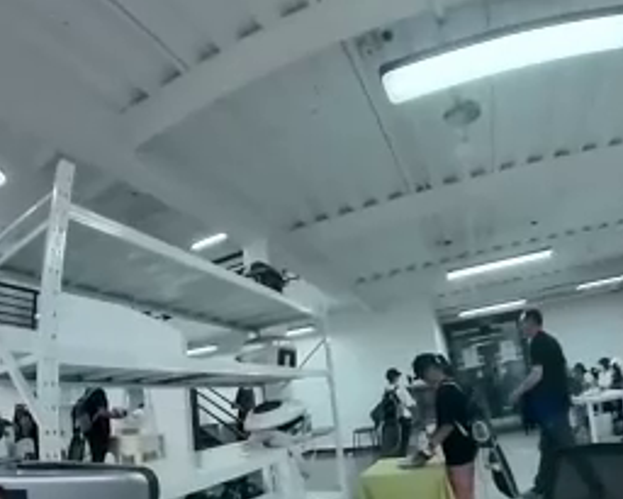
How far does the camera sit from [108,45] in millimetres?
1606

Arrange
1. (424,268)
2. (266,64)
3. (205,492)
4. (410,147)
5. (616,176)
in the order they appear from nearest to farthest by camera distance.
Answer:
(266,64) → (205,492) → (410,147) → (616,176) → (424,268)

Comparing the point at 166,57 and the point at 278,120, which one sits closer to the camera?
the point at 166,57

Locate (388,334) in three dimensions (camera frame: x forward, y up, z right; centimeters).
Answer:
(522.4, -123.0, 113.4)

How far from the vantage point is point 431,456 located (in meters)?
2.450

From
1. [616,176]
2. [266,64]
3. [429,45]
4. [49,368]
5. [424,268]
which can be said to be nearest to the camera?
[49,368]

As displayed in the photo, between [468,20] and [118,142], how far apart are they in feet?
6.387

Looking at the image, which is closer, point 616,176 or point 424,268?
point 616,176

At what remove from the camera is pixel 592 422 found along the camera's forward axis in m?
3.696

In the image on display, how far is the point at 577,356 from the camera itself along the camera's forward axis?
495.9cm

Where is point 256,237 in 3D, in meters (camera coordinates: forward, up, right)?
(3.132, 0.109, -0.463)

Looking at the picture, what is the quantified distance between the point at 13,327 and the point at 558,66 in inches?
326.84

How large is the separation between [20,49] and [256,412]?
7.436 feet

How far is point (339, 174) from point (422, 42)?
1.235 meters

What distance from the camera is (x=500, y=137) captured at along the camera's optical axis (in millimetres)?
2597

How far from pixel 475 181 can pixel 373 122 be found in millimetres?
1208

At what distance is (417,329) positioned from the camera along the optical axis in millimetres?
5191

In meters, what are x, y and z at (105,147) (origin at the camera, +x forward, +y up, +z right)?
(1.907, 0.599, -1.123)

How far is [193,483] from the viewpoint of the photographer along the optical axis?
1060mm

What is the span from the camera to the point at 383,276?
5.143 m

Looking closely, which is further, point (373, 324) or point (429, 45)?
point (373, 324)

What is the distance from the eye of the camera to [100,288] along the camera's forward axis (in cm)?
156.0

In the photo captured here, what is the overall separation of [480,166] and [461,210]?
72.9 centimetres
